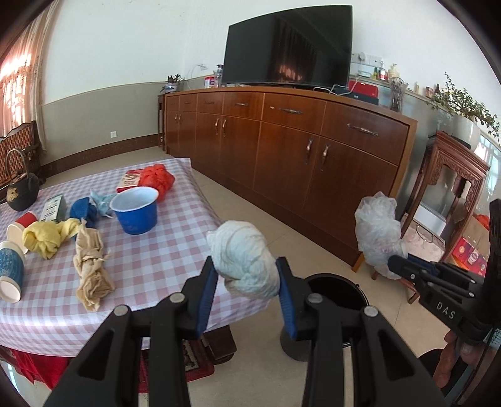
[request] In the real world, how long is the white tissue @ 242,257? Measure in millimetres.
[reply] Estimated 47 mm.
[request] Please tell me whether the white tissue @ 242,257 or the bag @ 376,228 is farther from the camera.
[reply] Looks like the bag.
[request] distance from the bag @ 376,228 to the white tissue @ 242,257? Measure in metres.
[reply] That's roughly 0.160 m.
